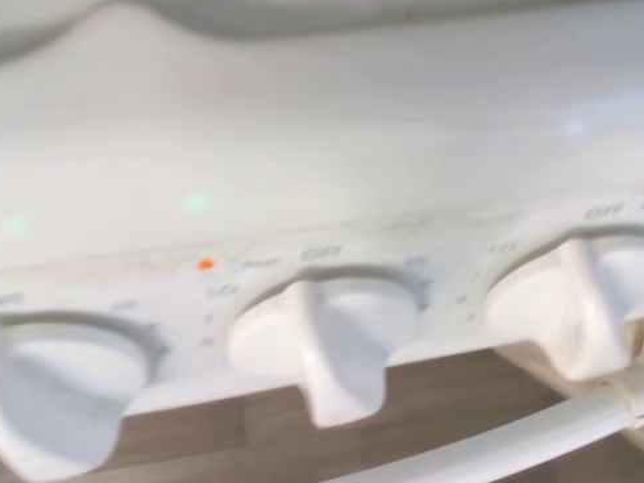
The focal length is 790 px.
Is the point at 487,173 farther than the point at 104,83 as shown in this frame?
Yes

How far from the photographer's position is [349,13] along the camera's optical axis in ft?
0.535

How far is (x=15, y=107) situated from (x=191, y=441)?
0.969m

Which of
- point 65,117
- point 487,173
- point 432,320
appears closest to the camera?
point 65,117

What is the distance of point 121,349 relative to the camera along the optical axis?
19.0cm

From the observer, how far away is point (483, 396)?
1112 millimetres

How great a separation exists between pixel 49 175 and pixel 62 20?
33 millimetres

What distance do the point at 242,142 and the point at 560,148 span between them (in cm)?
6.9

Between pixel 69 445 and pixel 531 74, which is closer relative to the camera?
pixel 531 74

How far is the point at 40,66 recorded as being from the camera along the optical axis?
14.5 centimetres

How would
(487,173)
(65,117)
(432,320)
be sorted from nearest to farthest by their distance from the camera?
(65,117) < (487,173) < (432,320)

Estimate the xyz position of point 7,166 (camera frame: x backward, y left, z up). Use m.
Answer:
(-0.144, 0.056, 0.013)

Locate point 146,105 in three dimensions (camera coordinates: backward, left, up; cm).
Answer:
(-14.6, 3.2, 2.5)

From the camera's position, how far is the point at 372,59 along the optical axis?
0.502 ft

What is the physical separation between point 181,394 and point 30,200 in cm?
9.8

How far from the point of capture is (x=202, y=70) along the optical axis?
0.486ft

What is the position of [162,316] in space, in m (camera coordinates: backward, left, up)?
(-0.192, 0.038, -0.018)

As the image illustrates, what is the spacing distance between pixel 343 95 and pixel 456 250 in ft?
0.193

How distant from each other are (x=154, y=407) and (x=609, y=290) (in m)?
0.132

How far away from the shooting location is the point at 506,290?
0.203 metres

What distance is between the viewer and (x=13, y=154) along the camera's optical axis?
14.4 cm

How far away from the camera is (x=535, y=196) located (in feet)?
0.585

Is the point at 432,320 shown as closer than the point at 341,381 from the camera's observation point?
No
